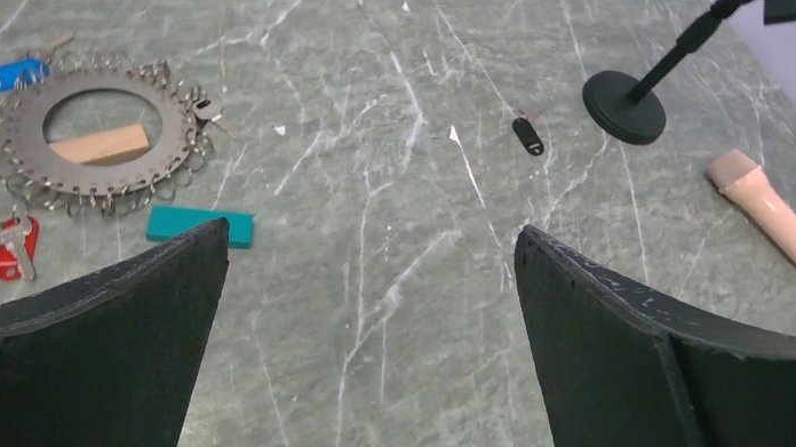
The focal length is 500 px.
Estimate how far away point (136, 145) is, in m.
0.40
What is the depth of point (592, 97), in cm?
59.6
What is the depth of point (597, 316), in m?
0.09
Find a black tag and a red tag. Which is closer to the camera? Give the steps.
Black tag: at (524, 129), depth: about 54.4 cm
Red tag: at (5, 263), depth: about 33.6 cm
Compare the depths: 33.6 < 54.4
Answer: red tag
